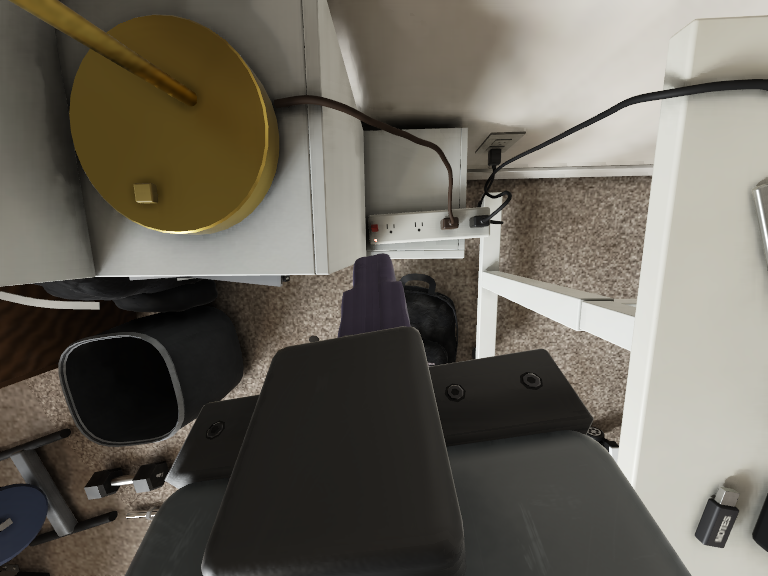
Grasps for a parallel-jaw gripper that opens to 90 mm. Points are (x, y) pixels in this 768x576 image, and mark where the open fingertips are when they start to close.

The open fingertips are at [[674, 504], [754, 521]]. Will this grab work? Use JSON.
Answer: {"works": false, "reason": "blocked"}

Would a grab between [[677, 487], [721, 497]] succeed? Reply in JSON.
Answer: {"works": false, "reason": "finger_hits_object"}

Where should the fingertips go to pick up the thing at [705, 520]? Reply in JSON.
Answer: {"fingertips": [[695, 547], [734, 477]]}

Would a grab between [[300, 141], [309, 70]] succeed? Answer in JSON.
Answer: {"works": true}

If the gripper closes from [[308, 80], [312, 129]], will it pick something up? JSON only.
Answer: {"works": true}

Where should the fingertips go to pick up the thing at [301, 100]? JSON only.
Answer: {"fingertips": [[308, 86], [311, 124]]}

